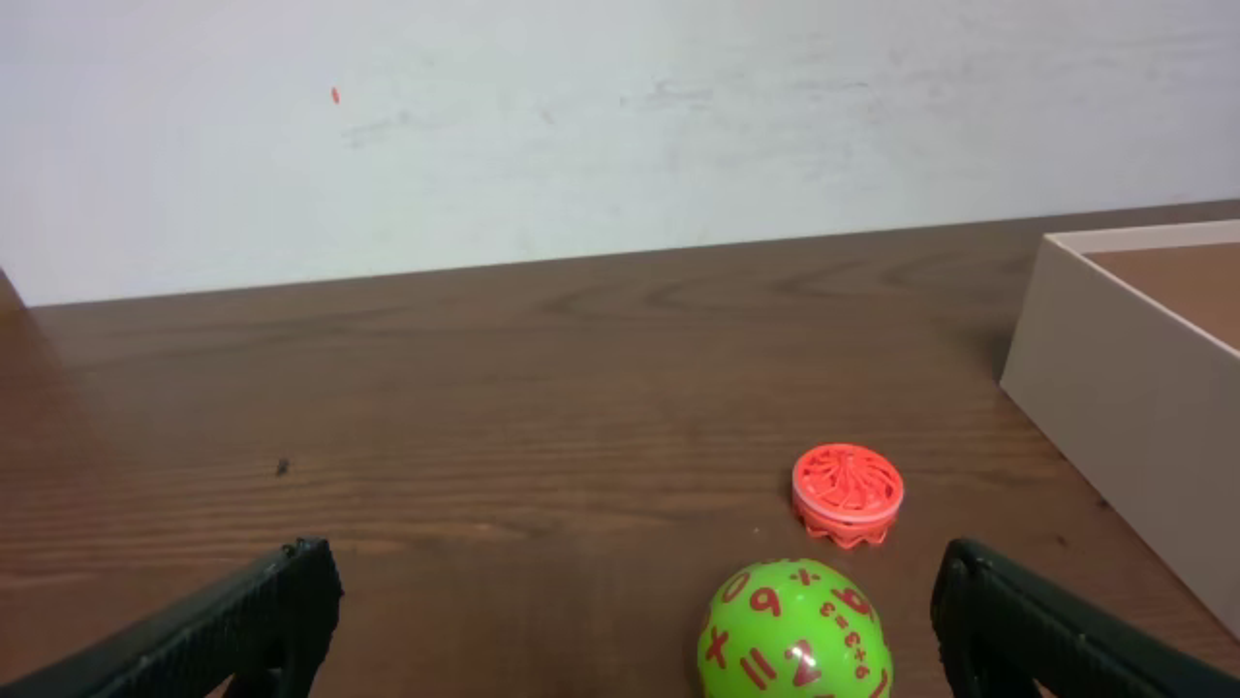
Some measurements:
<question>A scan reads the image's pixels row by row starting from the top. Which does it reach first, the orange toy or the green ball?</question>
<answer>the orange toy</answer>
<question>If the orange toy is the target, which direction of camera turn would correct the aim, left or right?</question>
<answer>right</answer>
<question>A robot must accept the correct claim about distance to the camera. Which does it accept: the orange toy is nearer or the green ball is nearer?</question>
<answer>the green ball is nearer</answer>
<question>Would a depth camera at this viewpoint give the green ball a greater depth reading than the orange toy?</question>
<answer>no</answer>
